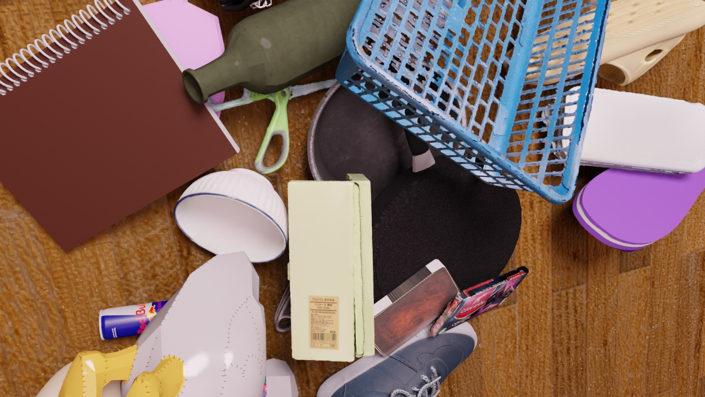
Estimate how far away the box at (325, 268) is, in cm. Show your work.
Opposite edges: (327, 181), (332, 361)
Real size ≈ 19.0 cm
Size in the image = √((332 - 327)² + (361 - 181)²) = 180 px
Focal length ≈ 510 px
Depth = focal length × real size / size in the image = 510 × 19.0 / 180 = 53.8 cm
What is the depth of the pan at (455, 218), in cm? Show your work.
Opposite edges: (371, 220), (522, 220)
Real size ≈ 17.4 cm
Size in the image = 522 - 371 = 151 px
Depth = focal length × real size / size in the image = 510 × 17.4 / 151 = 58.8 cm
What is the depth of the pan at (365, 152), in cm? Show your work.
Opposite edges: (435, 151), (277, 331)
Real size ≈ 27.7 cm
Size in the image = √((435 - 277)² + (331 - 151)²) = 240 px
Depth = focal length × real size / size in the image = 510 × 27.7 / 240 = 58.9 cm
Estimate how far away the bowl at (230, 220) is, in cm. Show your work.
Opposite edges: (174, 215), (287, 215)
Real size ≈ 11.8 cm
Size in the image = 287 - 174 = 113 px
Depth = focal length × real size / size in the image = 510 × 11.8 / 113 = 53.3 cm
